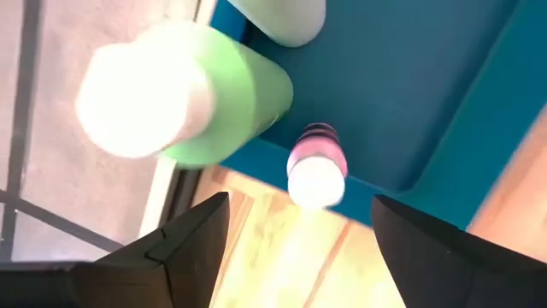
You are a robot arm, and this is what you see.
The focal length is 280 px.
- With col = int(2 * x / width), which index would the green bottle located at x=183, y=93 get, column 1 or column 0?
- column 0
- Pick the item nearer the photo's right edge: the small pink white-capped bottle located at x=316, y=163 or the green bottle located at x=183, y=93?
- the small pink white-capped bottle
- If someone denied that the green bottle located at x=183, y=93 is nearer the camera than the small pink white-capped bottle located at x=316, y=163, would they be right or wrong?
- wrong
